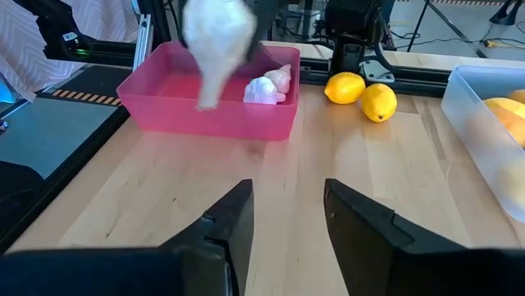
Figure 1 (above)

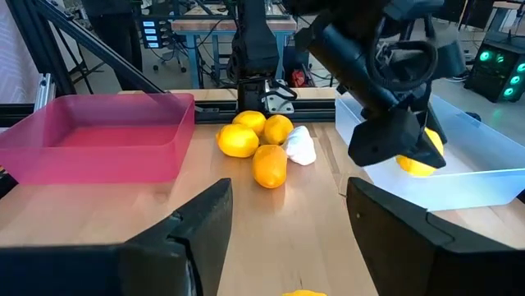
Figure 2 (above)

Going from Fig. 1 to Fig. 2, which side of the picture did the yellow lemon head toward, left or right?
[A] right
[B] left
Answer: [B] left
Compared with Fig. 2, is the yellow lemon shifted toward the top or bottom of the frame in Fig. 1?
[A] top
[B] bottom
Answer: [A] top
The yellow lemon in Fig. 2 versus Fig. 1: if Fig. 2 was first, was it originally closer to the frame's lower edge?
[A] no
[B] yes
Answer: [B] yes
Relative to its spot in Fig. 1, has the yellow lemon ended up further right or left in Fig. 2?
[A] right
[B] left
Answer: [B] left
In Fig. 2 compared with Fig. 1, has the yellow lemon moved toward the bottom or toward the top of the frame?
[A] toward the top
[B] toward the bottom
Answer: [B] toward the bottom
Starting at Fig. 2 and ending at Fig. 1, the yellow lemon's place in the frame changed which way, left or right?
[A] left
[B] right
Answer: [B] right
